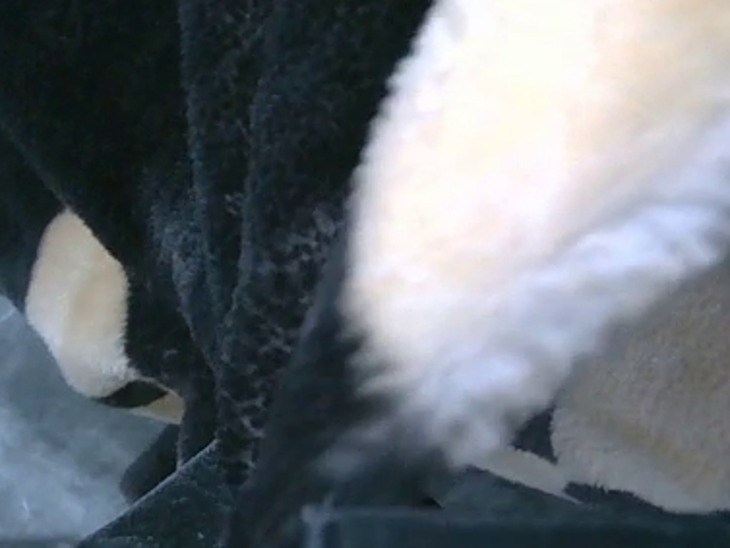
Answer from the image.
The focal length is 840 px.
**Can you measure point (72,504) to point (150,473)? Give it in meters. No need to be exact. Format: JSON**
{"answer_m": 0.04}

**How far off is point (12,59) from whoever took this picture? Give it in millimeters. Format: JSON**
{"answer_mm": 125}

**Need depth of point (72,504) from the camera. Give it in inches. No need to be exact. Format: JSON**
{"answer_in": 13}

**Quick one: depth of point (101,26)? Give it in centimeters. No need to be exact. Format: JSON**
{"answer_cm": 12}

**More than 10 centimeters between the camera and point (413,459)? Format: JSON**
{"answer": false}

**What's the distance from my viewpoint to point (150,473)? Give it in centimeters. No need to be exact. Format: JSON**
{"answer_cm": 31}

